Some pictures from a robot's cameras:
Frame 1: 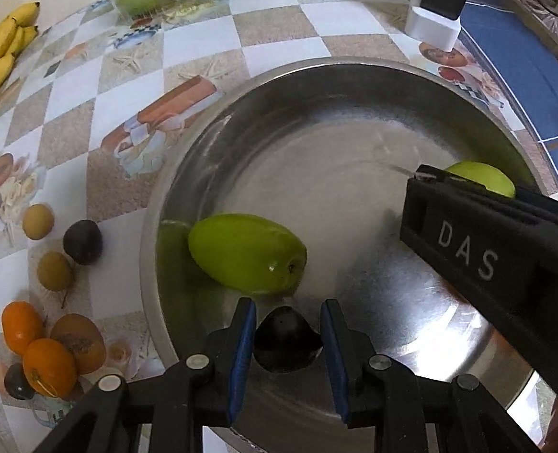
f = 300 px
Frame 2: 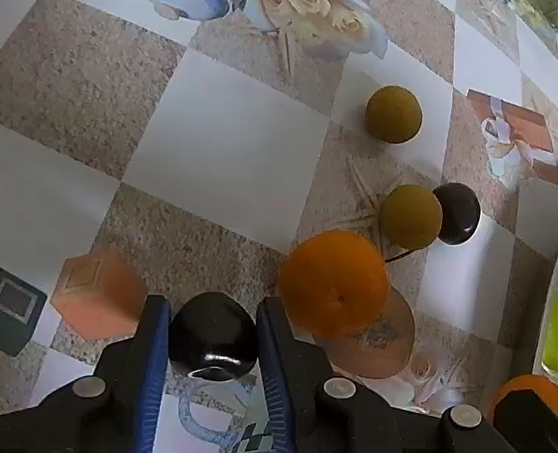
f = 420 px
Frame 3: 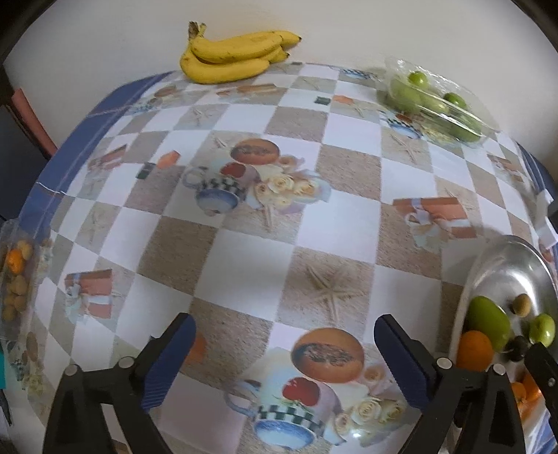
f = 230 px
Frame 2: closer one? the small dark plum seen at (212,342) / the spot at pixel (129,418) The spot at pixel (129,418).
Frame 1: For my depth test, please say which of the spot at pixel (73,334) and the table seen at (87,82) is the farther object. The table seen at (87,82).
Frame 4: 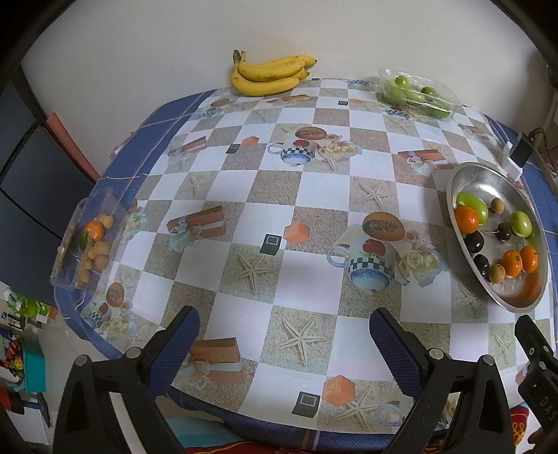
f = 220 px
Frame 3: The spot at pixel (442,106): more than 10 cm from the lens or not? Yes.
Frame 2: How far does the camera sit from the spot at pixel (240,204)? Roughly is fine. ~15 cm.
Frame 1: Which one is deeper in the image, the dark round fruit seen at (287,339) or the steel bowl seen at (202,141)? The steel bowl.
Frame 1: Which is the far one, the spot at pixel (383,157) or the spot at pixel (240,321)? The spot at pixel (383,157).
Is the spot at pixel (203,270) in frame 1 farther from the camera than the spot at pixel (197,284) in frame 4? No.
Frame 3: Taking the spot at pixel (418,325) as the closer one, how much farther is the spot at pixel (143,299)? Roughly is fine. ~2 cm.
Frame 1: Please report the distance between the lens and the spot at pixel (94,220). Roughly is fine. ~17 cm.
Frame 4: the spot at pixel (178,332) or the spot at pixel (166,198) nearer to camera The spot at pixel (178,332).
